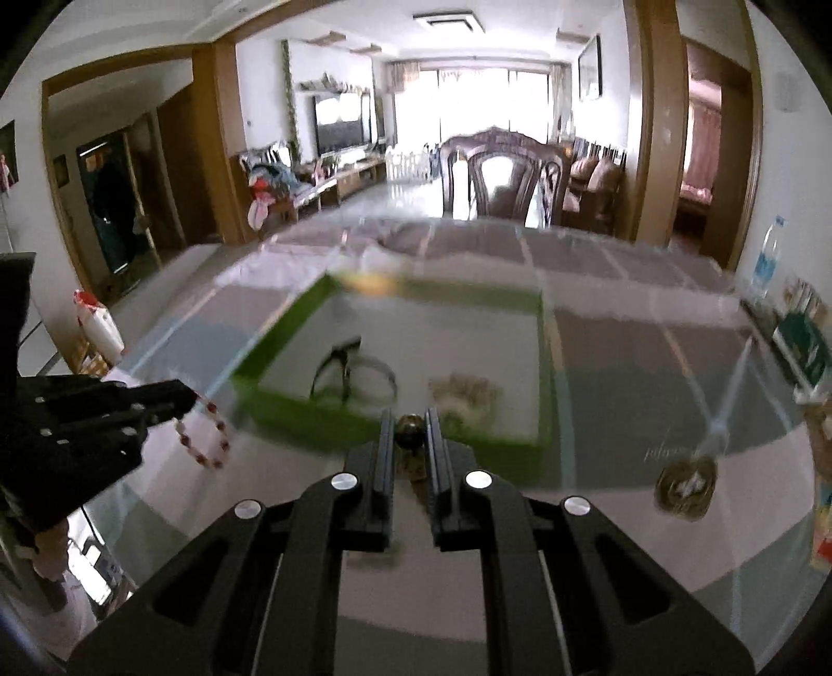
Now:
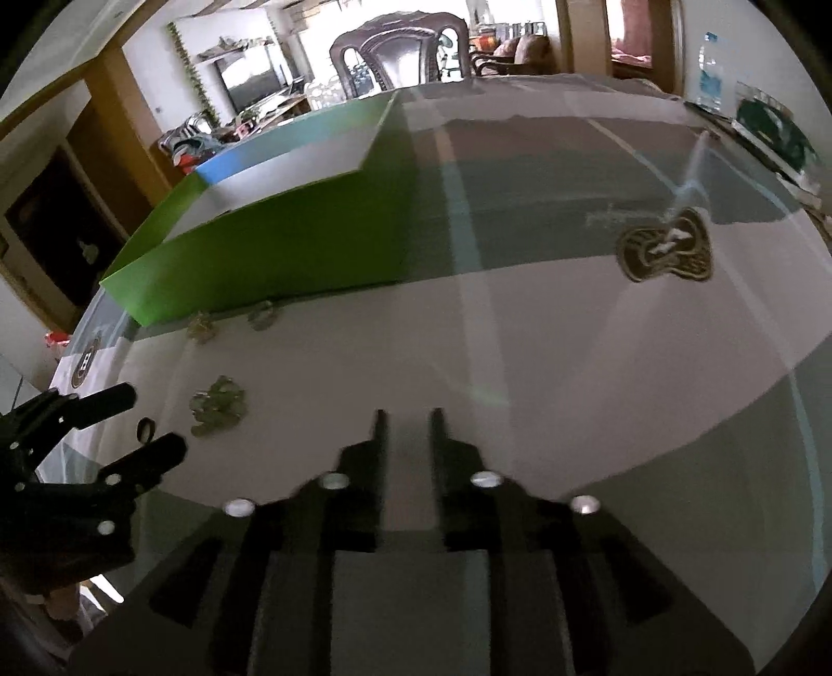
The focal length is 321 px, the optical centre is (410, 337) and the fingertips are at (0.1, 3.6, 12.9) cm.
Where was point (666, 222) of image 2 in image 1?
[694, 460]
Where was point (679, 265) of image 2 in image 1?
[689, 508]
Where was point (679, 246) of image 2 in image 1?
[694, 493]
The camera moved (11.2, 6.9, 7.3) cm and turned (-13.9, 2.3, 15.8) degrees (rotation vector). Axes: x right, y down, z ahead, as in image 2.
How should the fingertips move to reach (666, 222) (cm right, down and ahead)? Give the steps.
In image 1: (694, 460)
Lens distortion: too large to triangulate
Estimated depth: about 16.6 cm
Right of the camera: about 18.6 cm
Down from the camera: about -8.4 cm
Offset = (right, down, depth) - fingertips = (18.6, -8.4, 16.6) - (0.1, 3.6, 12.9) = (18.5, -12.0, 3.7) cm
Between the fingers? no
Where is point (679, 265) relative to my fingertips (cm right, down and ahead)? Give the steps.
In image 1: (689, 508)
Lens distortion: too large to triangulate
Estimated depth: about 12.4 cm
Right of the camera: about 14.5 cm
Down from the camera: about -3.9 cm
Offset = (right, down, depth) - fingertips = (14.5, -3.9, 12.4) - (0.1, 3.6, 12.9) = (14.4, -7.5, -0.5) cm
Between the fingers? no
